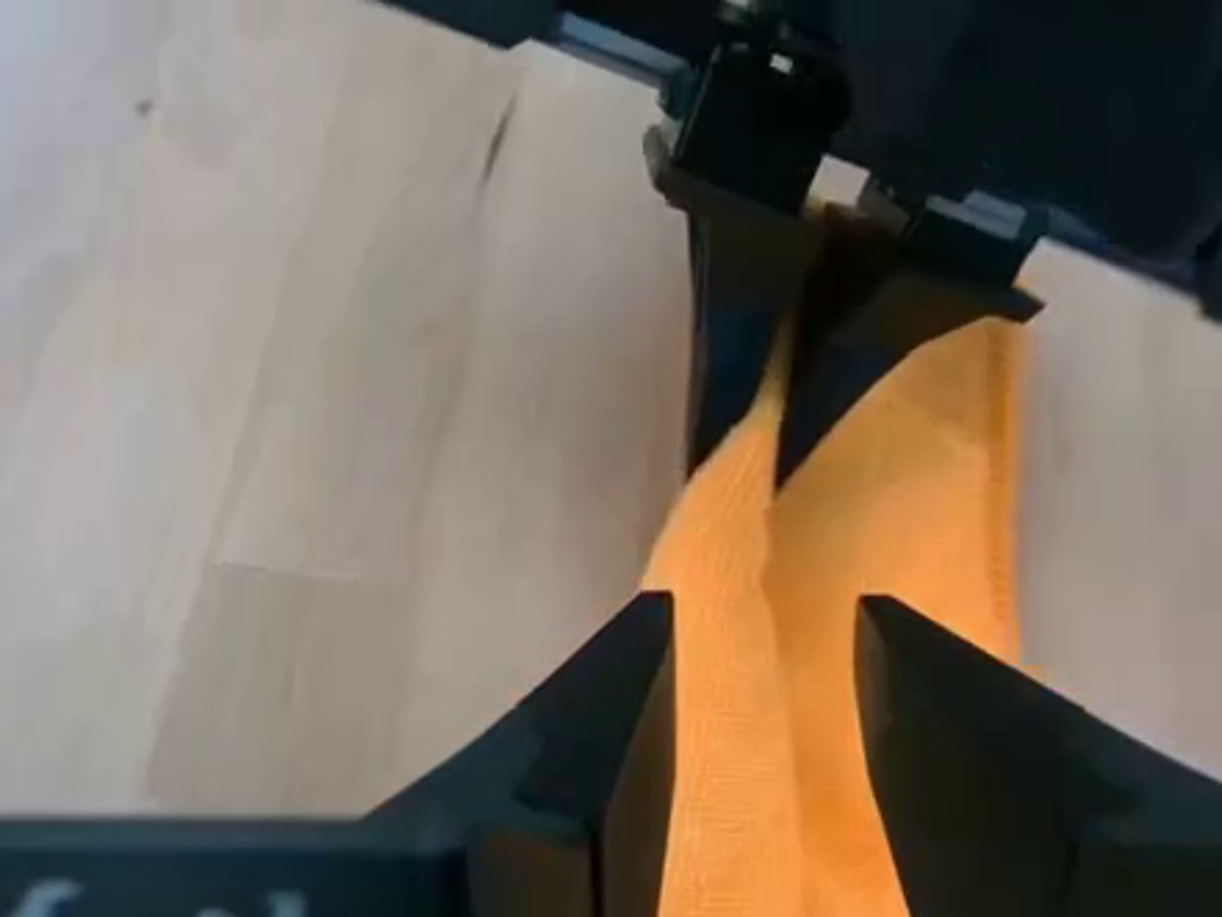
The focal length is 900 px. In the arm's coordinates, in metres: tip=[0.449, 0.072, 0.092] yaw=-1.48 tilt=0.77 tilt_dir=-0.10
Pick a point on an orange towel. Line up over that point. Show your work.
Orange towel: pixel (890, 516)
Where the gripper would land: (630, 742)
Offset right in the image: about 0.063 m
Offset up in the image: about 0.055 m
Image right, in the arm's axes = (cos(yaw), sin(yaw)) = (cos(-1.48), sin(-1.48)) = (0.091, -0.996)
Image up, in the arm's axes = (-sin(yaw), cos(yaw)) = (0.996, 0.091)
Move = offset right * image right + offset up * image up = 0.063 * (0.091, -0.996) + 0.055 * (0.996, 0.091) = (0.061, -0.058) m
Goal = tip + move = (0.449, 0.072) + (0.061, -0.058) = (0.510, 0.014) m
Distance to move = sqrt(0.061^2 + (-0.058)^2) = 0.084 m
Lined up before moving (within 0.02 m)? 0.084 >= 0.02, so no
